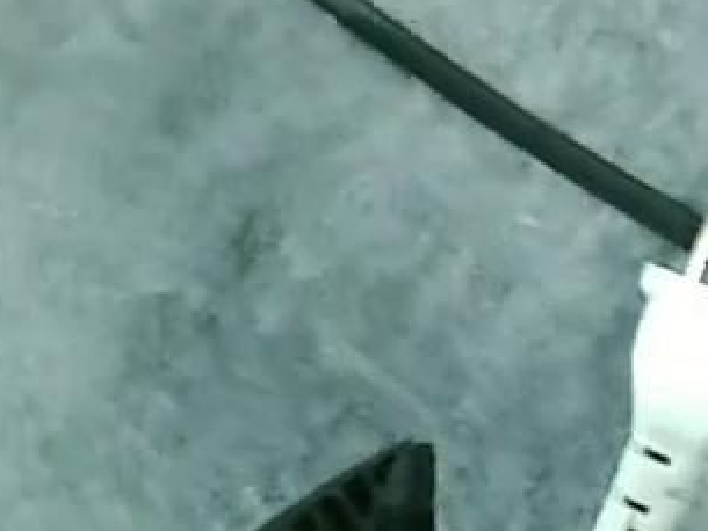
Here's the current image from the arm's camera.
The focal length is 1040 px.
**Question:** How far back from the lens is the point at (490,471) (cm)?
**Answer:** 16.8 cm.

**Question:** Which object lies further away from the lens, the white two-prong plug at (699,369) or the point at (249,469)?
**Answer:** The point at (249,469).

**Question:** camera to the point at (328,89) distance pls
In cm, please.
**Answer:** 17.0 cm.

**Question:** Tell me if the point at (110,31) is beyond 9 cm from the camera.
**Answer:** Yes.

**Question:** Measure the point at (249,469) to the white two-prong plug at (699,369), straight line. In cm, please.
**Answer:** 8.8 cm.

